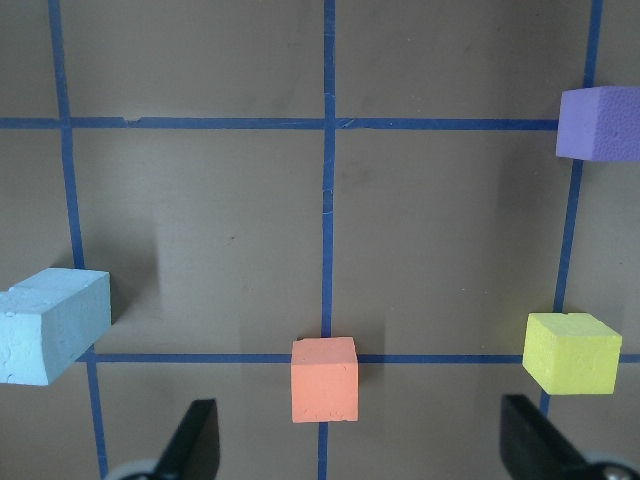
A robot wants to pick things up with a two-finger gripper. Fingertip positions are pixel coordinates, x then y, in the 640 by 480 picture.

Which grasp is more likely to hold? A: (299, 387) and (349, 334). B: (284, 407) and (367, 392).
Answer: B

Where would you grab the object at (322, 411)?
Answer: [[282, 377], [365, 375]]

